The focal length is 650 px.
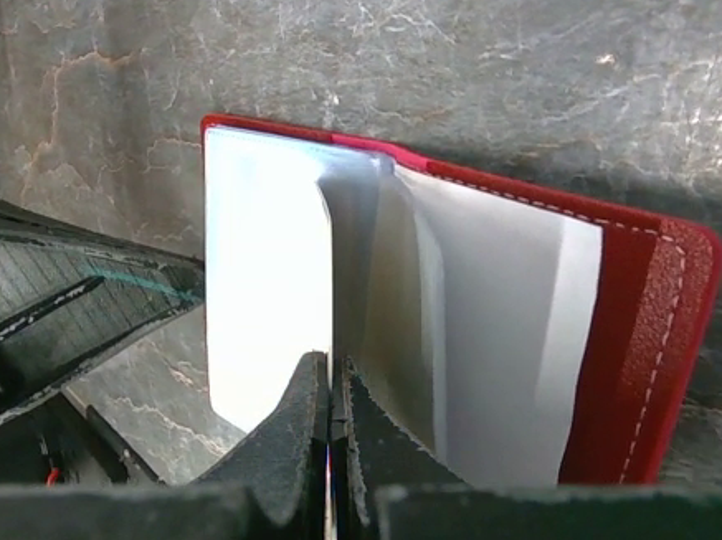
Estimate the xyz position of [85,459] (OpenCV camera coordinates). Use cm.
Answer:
(-14.7, 10.1, 33.5)

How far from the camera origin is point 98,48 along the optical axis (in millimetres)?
257

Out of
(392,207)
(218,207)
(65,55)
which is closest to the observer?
(392,207)

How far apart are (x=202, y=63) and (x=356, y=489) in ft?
0.54

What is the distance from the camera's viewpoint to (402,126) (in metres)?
0.15

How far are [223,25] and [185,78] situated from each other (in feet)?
0.09

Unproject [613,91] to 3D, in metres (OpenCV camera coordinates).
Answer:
(0.044, -0.031, 0.115)

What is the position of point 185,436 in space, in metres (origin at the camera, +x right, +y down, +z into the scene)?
(-0.073, 0.070, 0.265)

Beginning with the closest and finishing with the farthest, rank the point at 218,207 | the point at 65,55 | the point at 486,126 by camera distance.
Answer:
the point at 486,126 → the point at 218,207 → the point at 65,55

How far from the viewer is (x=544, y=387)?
133 millimetres

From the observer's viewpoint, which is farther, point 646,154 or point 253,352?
point 253,352

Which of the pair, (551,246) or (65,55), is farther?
(65,55)

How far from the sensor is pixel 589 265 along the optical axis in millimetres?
122

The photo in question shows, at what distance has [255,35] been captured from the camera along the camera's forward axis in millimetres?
184

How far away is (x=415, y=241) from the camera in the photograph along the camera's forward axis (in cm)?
15.3

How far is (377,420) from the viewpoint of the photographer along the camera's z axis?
0.10 metres

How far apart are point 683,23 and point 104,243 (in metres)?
0.17

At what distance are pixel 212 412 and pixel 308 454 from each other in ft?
0.54

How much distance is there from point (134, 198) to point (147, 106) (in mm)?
40

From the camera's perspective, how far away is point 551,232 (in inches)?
4.96

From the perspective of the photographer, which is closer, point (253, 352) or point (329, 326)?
point (329, 326)

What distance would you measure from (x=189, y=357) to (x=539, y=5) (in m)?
0.18

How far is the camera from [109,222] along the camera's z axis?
0.919 feet
